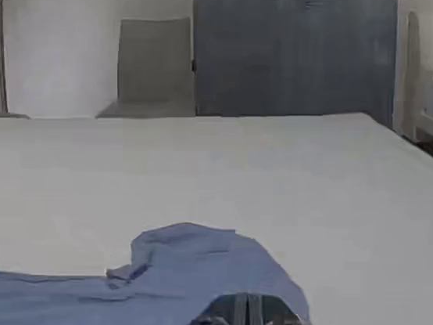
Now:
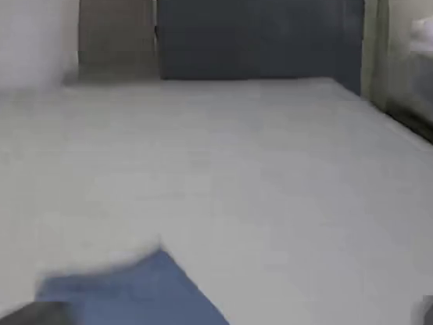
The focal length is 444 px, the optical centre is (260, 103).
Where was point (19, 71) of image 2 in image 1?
[60, 103]
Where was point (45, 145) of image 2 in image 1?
[93, 170]
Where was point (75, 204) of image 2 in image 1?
[123, 221]
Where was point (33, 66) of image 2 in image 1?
[73, 99]
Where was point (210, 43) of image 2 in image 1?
[246, 80]
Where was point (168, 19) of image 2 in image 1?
[204, 57]
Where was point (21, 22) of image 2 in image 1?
[62, 58]
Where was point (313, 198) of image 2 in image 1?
[343, 218]
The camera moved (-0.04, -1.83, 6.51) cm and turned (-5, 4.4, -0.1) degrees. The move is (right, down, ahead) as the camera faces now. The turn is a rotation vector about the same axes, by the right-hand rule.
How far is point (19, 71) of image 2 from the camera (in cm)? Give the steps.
Match in image 1: (60, 103)
Lens distortion: too large to triangulate
Depth ≈ 271.0 cm
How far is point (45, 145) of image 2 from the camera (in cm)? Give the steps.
Match in image 1: (93, 170)
Lens distortion: too large to triangulate
Depth ≈ 83.2 cm
